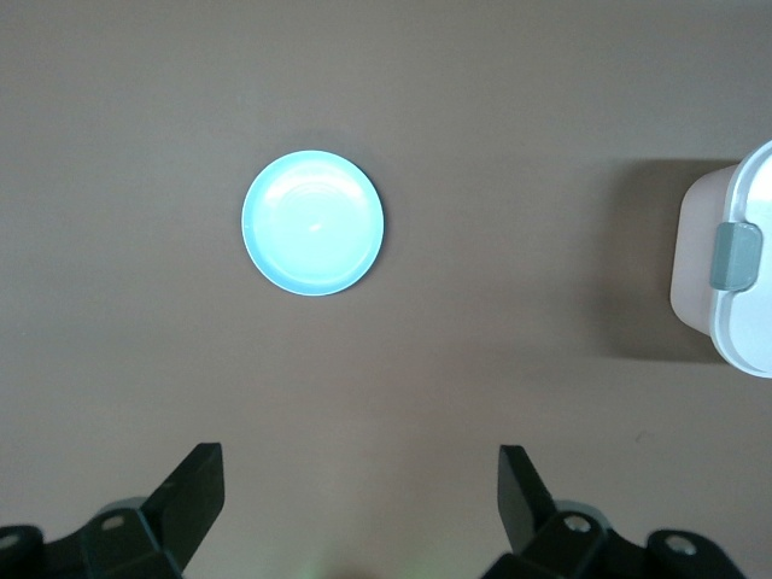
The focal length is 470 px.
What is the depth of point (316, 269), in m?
0.624
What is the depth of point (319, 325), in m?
0.639
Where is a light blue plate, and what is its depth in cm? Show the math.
Position in the image: (311, 217)
Edge pixels: (313, 151), (313, 294)
Span in pixels = 294 - 151 = 143 px
Real span ~ 18.4 cm
Distance from the camera = focal length * real span / span in pixels = 470 * 18.4 / 143 = 60.5 cm
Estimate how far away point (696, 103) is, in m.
0.566
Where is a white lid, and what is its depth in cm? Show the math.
Position in the image: (741, 326)
Edge pixels: (741, 163), (741, 368)
Span in pixels = 368 - 163 = 205 px
Real span ~ 20.0 cm
Distance from the camera = focal length * real span / span in pixels = 470 * 20.0 / 205 = 45.9 cm
